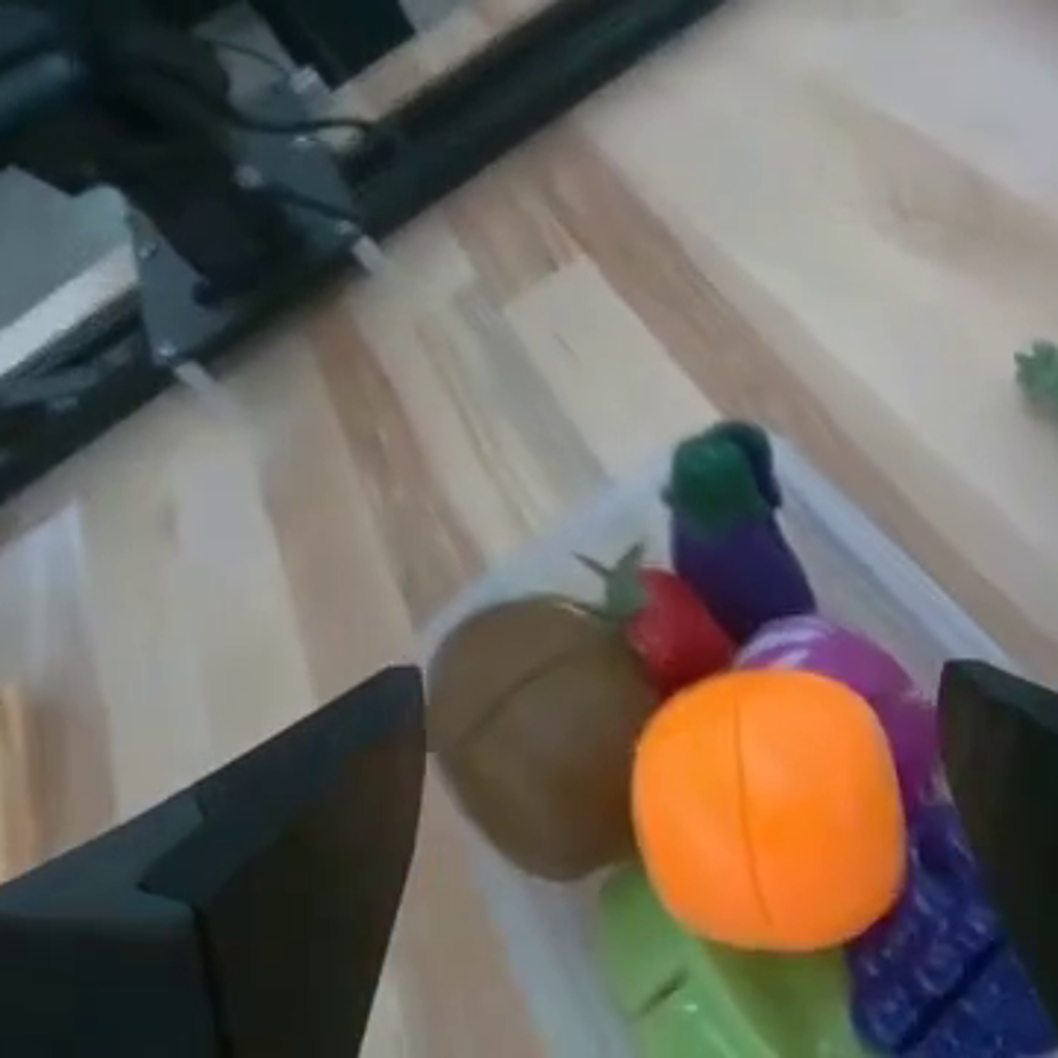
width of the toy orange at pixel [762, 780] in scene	48 millimeters
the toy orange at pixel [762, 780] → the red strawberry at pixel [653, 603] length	75 millimeters
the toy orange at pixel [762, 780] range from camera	167 millimeters
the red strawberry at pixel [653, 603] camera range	236 millimeters
